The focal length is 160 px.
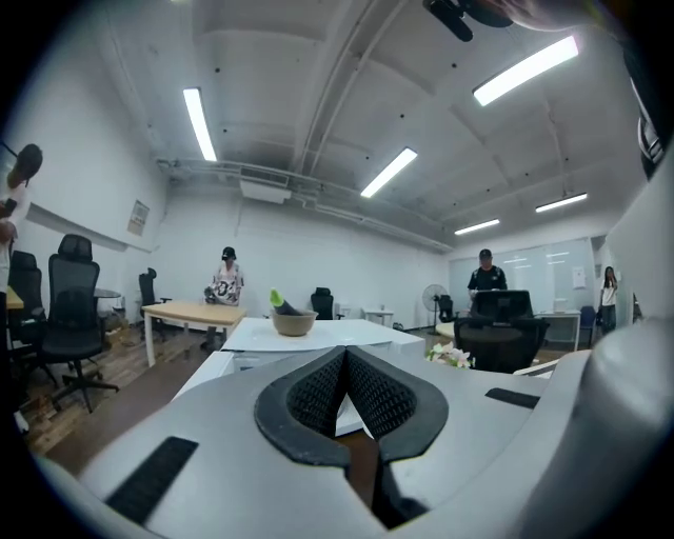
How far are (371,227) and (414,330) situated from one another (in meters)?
3.295

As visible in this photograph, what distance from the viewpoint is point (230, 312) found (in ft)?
5.653

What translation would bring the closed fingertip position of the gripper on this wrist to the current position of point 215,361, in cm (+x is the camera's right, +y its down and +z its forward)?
(-18.8, 8.0, 6.5)

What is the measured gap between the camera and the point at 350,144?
8.233 feet

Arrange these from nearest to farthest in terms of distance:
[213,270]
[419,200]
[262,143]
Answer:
[262,143] → [213,270] → [419,200]

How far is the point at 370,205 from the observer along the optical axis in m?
4.305

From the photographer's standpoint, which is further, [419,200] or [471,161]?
[419,200]

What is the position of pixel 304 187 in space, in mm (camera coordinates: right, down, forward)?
(-759, -1747, 3156)

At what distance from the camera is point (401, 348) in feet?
1.187

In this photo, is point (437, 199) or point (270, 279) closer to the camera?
point (270, 279)

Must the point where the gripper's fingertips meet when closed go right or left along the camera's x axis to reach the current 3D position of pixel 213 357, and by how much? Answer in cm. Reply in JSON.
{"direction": "left", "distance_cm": 19.9}

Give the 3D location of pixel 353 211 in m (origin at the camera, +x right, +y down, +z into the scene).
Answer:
(0.345, -1.549, 4.081)

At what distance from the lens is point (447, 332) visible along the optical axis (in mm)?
1524

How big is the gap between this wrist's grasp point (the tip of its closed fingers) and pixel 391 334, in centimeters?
39.9

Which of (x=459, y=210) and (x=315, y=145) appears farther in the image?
(x=459, y=210)

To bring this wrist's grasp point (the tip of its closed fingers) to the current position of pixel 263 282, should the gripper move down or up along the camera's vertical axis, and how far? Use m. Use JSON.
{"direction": "down", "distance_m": 0.239}

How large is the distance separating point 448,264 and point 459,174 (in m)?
3.405

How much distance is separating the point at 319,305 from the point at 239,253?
6.813ft

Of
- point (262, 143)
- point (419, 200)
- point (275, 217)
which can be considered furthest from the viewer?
point (419, 200)

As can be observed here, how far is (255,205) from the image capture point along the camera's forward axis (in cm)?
329.1

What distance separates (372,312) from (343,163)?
3.178 meters

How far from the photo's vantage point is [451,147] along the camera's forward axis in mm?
2201

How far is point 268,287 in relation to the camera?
3.267 meters

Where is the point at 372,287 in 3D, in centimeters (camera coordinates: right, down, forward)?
(83.8, 49.3, 411.0)

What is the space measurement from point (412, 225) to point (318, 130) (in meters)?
3.909

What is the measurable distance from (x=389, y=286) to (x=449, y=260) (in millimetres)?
2915

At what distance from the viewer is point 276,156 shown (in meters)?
2.673
